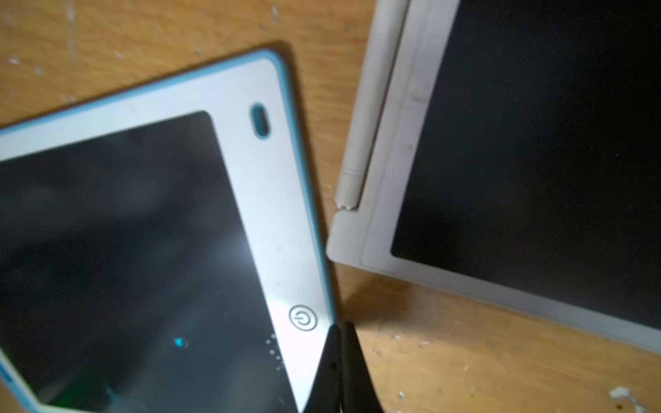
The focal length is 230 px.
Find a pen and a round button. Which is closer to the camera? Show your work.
Pen: at (368, 107), depth: about 7.1 cm
Round button: at (302, 317), depth: about 10.1 cm
Comparison: 7.1 < 10.1
Closer to the camera: pen
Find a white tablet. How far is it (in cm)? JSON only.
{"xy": [386, 228], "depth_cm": 8.0}
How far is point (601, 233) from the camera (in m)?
0.07
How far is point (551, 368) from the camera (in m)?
0.09
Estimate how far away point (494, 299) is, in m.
0.08
